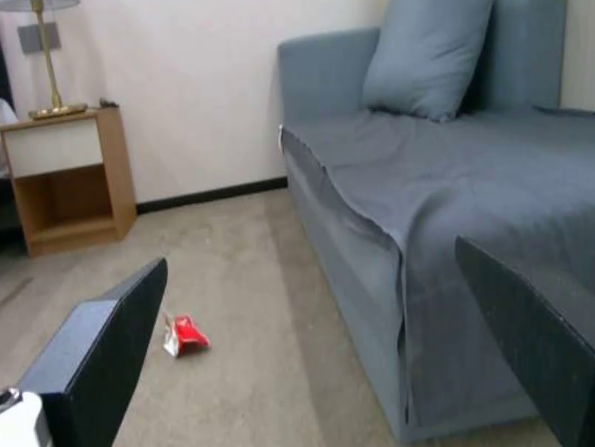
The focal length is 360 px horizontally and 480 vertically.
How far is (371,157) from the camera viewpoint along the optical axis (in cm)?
83.9

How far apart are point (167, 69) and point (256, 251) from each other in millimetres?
927

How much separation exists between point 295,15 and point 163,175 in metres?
0.919

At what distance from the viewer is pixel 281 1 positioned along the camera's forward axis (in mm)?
1796

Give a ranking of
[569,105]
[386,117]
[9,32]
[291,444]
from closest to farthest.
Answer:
[291,444], [569,105], [386,117], [9,32]

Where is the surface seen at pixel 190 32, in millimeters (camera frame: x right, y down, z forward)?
(-528, -709, 1755)

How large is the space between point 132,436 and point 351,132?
2.849ft

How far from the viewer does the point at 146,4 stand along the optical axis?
1697mm

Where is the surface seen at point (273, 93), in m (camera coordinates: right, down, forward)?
(-0.130, -0.512, 1.887)

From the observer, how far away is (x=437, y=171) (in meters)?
0.688

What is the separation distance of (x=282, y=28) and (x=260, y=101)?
0.293 metres

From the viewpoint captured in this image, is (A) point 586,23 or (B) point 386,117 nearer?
(A) point 586,23

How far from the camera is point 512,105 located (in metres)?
1.152

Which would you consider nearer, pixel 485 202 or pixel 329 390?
pixel 485 202

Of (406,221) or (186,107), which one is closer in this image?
(406,221)

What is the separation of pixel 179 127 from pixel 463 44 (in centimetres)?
132.7

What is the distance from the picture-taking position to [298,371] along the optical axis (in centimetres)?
78.9

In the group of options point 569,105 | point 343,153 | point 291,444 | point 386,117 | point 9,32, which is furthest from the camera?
point 9,32

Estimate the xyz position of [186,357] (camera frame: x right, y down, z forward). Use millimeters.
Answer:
(-269, 242, 867)

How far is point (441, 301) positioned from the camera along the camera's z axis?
461 millimetres

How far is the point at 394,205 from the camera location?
1.876 ft

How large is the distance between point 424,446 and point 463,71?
0.903 meters

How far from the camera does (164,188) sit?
1.893 m
